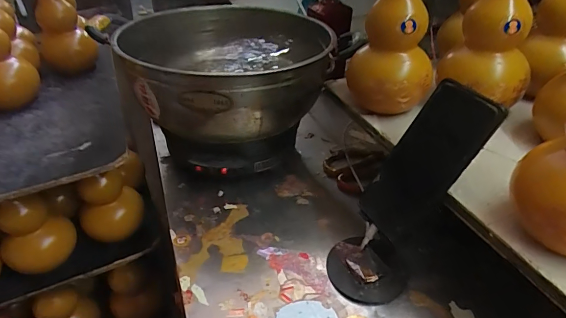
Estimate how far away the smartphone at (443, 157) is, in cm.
39.8
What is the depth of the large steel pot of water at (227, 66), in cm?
59.5
